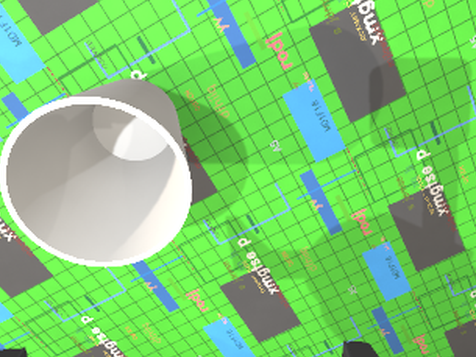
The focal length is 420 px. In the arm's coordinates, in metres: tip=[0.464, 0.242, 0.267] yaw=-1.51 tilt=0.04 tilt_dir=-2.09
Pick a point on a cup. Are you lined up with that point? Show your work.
Cup: pixel (99, 175)
Where the gripper would land: (199, 123)
Gap right in the picture ≈ -0.065 m
Gap up in the picture ≈ -0.022 m
Picture right, in the arm's axes = (cos(yaw), sin(yaw)) = (cos(-1.51), sin(-1.51)) = (0.061, -0.998)
Picture up, in the arm's axes = (-sin(yaw), cos(yaw)) = (0.998, 0.061)
Move = gap right · picture right + gap up · picture up = -0.065 · (0.061, -0.998) + (-0.022) · (0.998, 0.061) = (-0.026, 0.064) m
Goal = tip + move = (0.464, 0.242) + (-0.026, 0.064) = (0.438, 0.306) m
Length of the move = √((-0.026)² + 0.064²) = 0.069 m
Lined up (within 0.02 m)? 0.069 ≥ 0.02, so no
